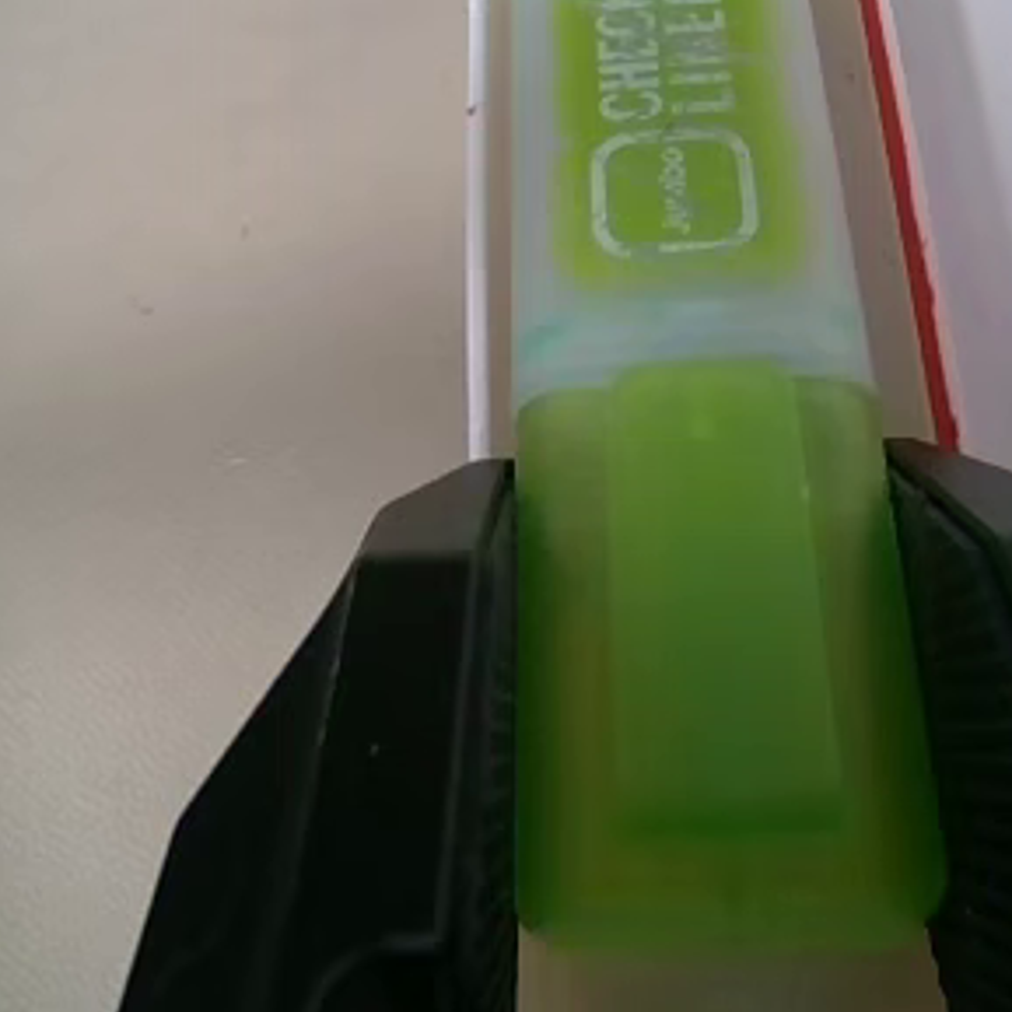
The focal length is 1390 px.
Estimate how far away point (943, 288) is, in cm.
12.5
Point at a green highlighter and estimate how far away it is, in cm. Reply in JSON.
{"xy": [723, 758], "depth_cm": 7.8}
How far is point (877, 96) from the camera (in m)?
0.13
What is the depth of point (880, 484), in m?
0.09
